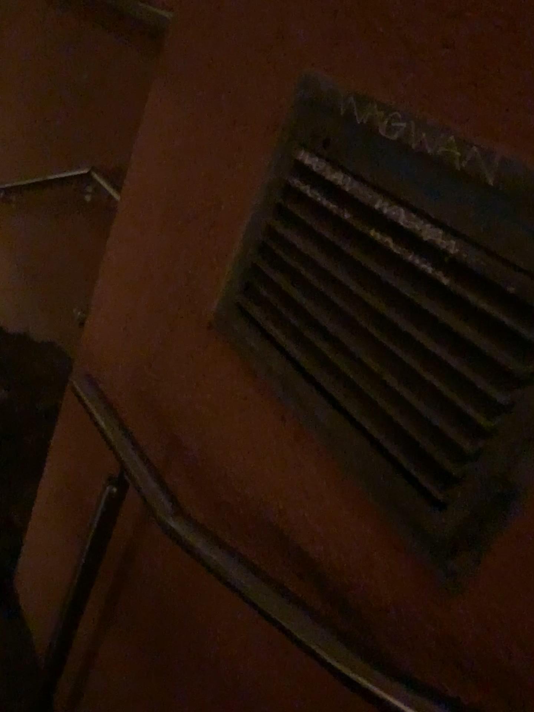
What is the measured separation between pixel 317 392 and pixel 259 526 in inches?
9.3

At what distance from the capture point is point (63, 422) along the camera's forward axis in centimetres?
148

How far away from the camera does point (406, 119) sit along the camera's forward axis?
65 cm

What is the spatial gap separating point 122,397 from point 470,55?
0.84 m

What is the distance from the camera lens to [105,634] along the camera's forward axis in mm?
1240

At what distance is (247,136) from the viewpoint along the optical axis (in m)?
0.88

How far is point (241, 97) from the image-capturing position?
2.94 feet

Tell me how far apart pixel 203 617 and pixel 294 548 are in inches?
11.5

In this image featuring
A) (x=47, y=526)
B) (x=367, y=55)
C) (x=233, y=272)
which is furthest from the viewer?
(x=47, y=526)

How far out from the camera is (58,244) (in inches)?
121

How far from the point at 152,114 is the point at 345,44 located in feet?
1.59

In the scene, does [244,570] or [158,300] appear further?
[158,300]

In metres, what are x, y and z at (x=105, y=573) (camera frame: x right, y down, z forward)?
(-0.32, 0.44, 1.18)

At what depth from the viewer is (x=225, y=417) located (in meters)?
0.90

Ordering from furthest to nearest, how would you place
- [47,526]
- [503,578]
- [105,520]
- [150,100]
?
[47,526], [150,100], [105,520], [503,578]

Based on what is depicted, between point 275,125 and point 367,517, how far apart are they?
533 millimetres

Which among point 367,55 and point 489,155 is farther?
point 367,55

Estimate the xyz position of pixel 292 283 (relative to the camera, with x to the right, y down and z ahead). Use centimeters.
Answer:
(3, -8, 77)

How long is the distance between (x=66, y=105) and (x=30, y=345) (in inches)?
48.2

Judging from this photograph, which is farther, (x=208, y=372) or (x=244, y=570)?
(x=208, y=372)

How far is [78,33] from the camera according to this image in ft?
9.48

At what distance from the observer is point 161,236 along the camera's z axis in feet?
3.49

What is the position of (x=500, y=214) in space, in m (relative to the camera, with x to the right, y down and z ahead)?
(0.22, -0.12, 0.55)
